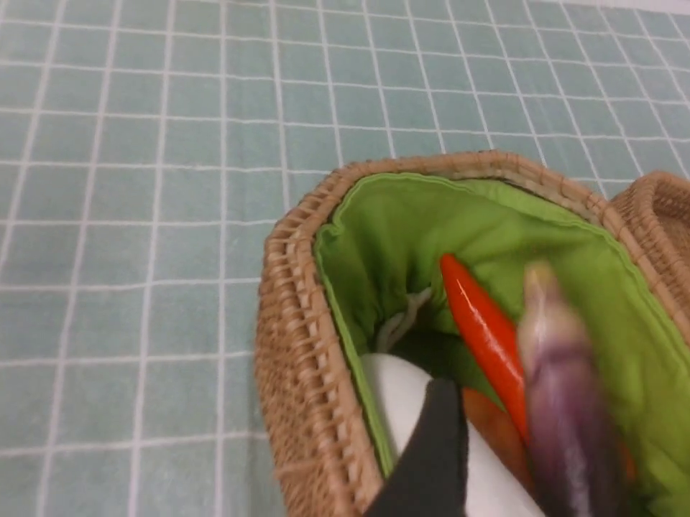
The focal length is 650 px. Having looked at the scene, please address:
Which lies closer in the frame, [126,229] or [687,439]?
[687,439]

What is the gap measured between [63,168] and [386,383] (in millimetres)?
301

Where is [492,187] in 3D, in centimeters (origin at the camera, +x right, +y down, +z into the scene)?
(7.1, -3.4, 31.0)

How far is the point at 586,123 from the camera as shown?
1.807ft

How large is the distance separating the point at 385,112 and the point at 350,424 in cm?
34.7

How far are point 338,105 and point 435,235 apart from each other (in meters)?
0.237

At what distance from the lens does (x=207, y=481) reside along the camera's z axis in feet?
1.100

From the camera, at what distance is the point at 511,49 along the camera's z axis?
0.603 m

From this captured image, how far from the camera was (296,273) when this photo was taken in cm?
26.2

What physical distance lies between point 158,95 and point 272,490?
30.9cm

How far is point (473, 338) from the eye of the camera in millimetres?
316

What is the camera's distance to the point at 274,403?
30.2cm

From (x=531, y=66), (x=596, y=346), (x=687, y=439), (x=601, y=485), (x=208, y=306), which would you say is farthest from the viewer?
(x=531, y=66)

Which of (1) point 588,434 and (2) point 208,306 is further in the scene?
(2) point 208,306

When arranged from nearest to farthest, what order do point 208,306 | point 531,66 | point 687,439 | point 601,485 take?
point 601,485 → point 687,439 → point 208,306 → point 531,66

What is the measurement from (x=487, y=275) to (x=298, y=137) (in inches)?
8.50

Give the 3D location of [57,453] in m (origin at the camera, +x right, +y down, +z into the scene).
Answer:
(-0.142, 0.097, 0.336)

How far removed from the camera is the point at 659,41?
0.649m

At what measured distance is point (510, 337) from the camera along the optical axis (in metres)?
0.308

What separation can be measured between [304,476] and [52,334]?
0.186 meters

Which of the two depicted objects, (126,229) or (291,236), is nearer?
(291,236)

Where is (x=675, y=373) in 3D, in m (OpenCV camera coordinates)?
(0.139, 0.049, 0.265)

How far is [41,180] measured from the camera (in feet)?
1.446
